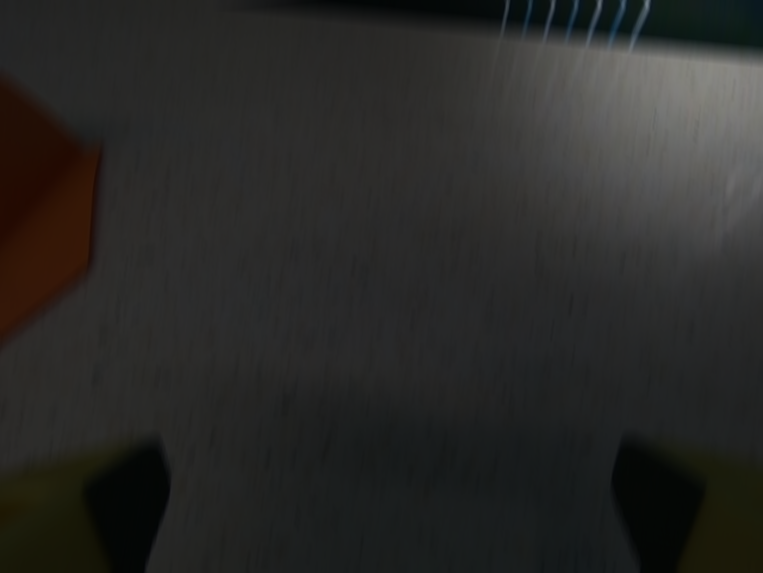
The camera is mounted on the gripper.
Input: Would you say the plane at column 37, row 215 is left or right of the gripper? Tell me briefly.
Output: For alignment with the plane at column 37, row 215, the direction of travel is left.
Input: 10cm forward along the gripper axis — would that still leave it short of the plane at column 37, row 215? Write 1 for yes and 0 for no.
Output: 1
